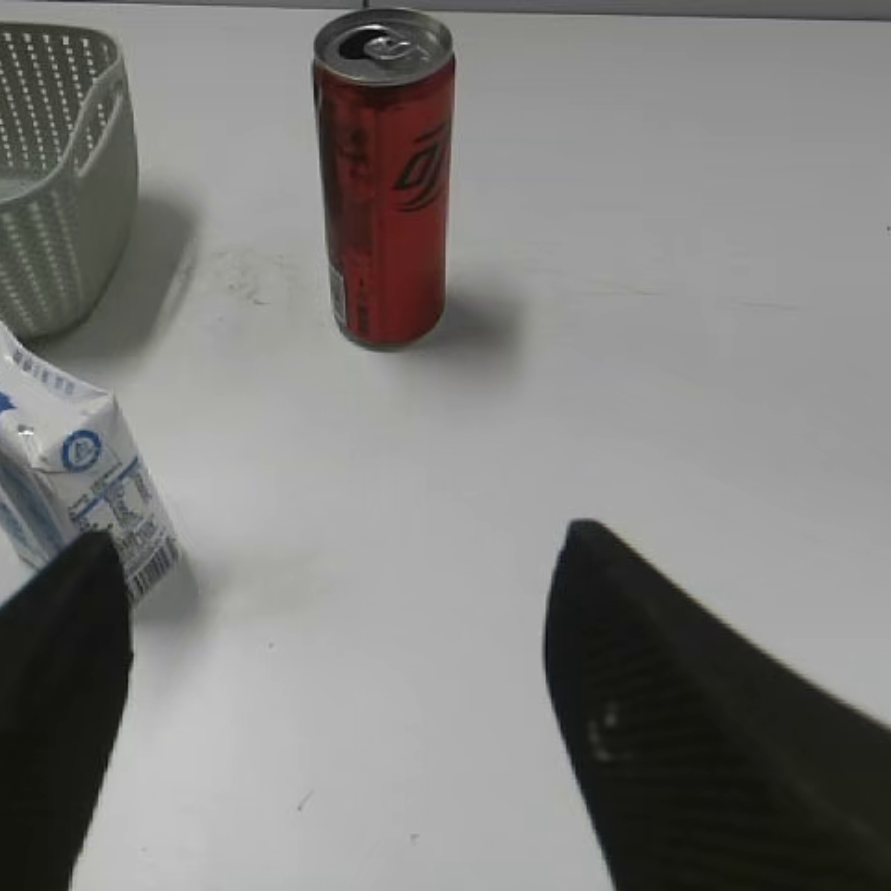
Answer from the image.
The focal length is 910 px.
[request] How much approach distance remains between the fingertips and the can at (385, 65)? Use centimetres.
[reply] 24.6
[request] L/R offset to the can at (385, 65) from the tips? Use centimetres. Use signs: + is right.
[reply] 2.1
